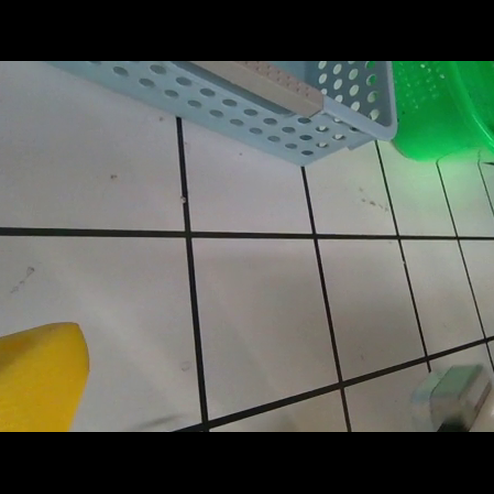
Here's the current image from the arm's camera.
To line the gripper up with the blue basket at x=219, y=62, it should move 0.037 metres to the left and 0.034 metres up.
